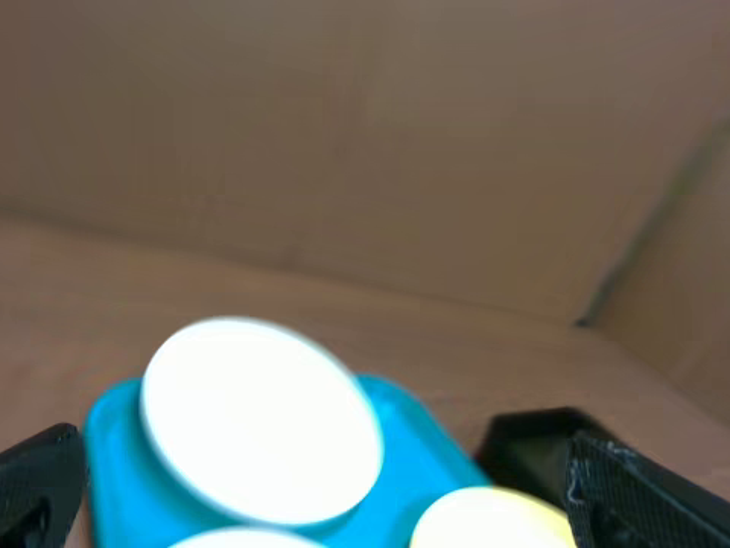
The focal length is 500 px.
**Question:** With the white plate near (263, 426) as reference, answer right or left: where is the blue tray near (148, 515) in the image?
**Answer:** left

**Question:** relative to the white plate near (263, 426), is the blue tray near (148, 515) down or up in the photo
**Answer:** down

